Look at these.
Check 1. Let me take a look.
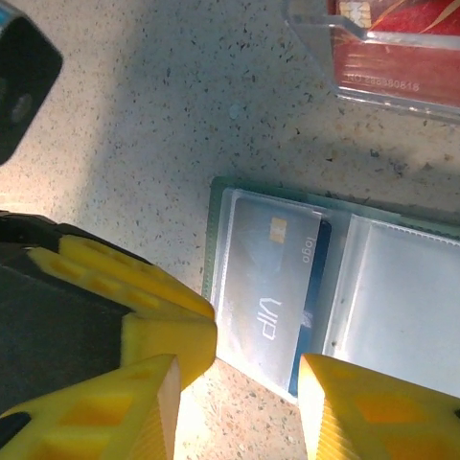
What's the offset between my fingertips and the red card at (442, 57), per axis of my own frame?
Right: 5.8 centimeters, up: 7.0 centimeters, forward: 5.0 centimeters.
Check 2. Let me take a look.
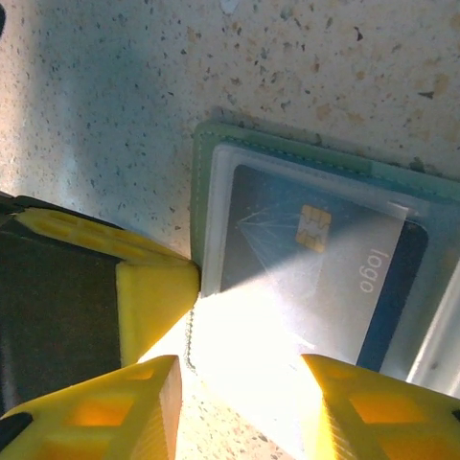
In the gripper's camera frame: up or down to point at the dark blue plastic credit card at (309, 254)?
Up.
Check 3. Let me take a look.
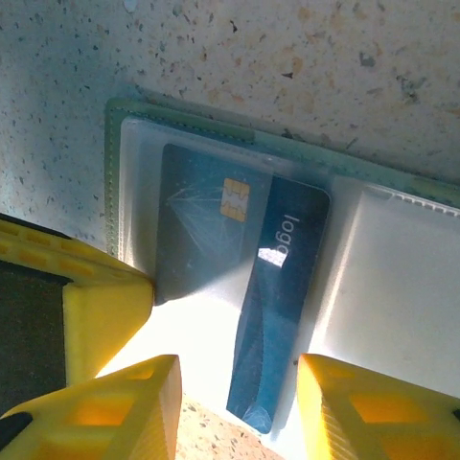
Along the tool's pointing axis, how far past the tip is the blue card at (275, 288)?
2.0 centimeters.
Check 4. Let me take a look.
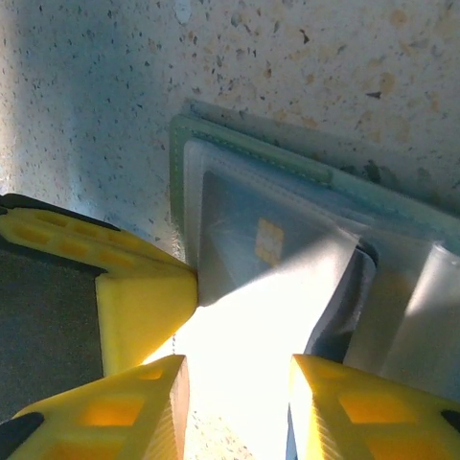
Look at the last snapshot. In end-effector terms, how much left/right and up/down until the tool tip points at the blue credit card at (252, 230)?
Right: 0.4 centimeters, up: 2.7 centimeters.
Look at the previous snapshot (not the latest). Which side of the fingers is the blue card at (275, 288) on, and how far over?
Right: 1.0 centimeters.
